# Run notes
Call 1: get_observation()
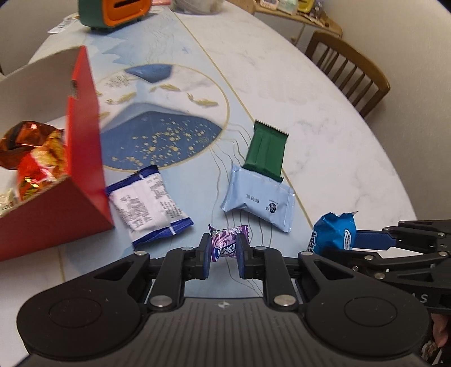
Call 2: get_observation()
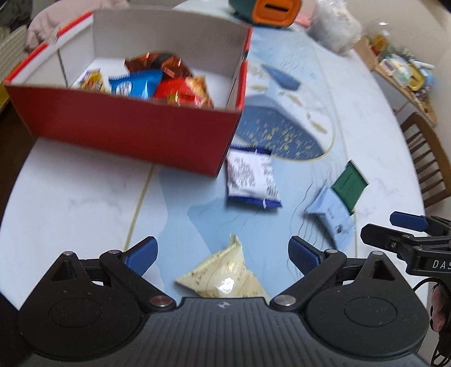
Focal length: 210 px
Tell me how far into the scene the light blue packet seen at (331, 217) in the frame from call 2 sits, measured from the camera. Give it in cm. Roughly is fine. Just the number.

23

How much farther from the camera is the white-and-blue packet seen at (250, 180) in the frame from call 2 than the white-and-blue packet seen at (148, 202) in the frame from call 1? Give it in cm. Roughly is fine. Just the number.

3

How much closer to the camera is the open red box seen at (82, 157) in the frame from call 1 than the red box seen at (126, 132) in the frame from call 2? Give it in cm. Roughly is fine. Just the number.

4

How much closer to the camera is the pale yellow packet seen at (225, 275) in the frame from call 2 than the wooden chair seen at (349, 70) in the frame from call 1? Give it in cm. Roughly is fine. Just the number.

60

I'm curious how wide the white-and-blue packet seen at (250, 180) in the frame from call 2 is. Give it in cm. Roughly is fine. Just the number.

6

